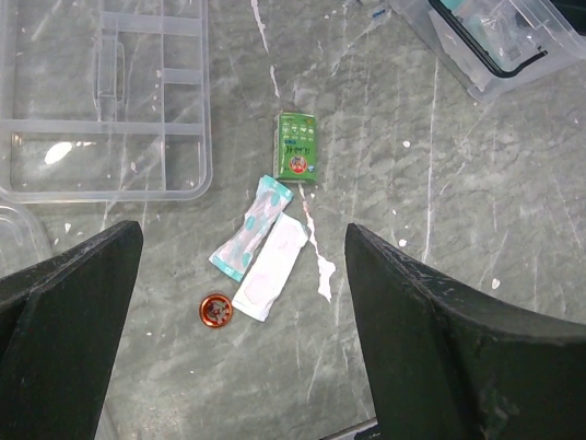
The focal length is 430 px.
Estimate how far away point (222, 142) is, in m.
0.37
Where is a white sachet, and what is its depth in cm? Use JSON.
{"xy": [272, 265], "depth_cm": 35.1}
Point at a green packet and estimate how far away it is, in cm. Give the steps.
Location: (297, 146)
Edges: (295, 112), (295, 182)
Size in pixels = 182 - 112 = 70 px
Actual size ~ 6.0 cm
Depth = focal length * actual size / size in pixels = 430 * 6.0 / 70 = 36.9 cm
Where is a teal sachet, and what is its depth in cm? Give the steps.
Location: (252, 227)
Edges: (223, 272), (280, 183)
Size in pixels = sqrt((280 - 223)**2 + (272 - 183)**2) = 106 px
Actual size ~ 8.6 cm
Depth = focal length * actual size / size in pixels = 430 * 8.6 / 106 = 34.9 cm
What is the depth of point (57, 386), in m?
0.09
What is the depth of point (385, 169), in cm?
40.1
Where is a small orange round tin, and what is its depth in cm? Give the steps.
Location: (215, 310)
Edges: (199, 310), (233, 310)
Size in pixels = 233 - 199 = 34 px
Actual size ~ 2.7 cm
Depth = focal length * actual size / size in pixels = 430 * 2.7 / 34 = 34.1 cm
